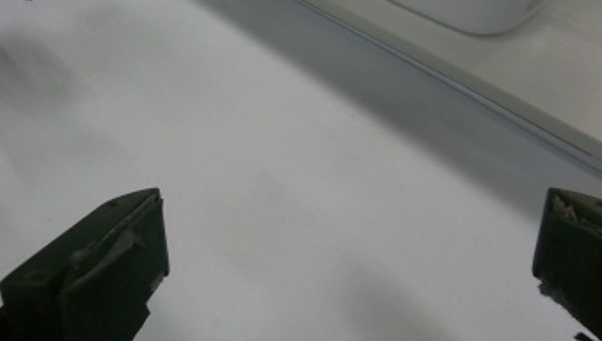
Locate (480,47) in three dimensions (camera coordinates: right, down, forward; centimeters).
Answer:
(9.6, -6.6, 20.4)

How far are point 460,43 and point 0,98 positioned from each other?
275mm

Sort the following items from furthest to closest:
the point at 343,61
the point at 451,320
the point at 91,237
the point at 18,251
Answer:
the point at 343,61, the point at 18,251, the point at 451,320, the point at 91,237

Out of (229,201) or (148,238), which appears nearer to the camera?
(148,238)

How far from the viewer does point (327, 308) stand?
15.5 centimetres

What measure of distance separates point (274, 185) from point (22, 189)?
132mm

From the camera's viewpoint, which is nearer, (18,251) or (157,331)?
(157,331)

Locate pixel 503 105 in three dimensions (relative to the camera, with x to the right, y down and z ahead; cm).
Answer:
(10.1, -3.2, 19.0)

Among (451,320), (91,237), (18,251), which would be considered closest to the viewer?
(91,237)

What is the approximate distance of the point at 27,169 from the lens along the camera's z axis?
210 millimetres

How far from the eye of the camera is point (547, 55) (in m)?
0.195

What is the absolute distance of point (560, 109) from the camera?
176 mm

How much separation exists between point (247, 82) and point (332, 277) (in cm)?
12.7

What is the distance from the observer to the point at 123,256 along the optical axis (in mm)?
74

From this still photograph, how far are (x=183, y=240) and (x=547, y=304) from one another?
0.509ft

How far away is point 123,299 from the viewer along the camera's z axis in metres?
0.073

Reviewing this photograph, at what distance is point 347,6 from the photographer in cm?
23.3

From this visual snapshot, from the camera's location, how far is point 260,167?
196 mm

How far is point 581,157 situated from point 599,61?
55 millimetres

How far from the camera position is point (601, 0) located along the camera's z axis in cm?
21.4

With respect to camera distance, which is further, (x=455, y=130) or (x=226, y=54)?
(x=226, y=54)

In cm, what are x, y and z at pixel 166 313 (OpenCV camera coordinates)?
(-5.6, 5.9, 16.1)

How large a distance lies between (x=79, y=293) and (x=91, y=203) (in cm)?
15.0
